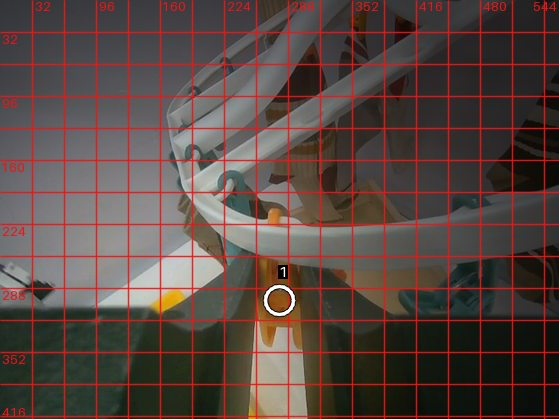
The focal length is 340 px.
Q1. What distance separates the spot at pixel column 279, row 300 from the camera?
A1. around 13.3 centimetres

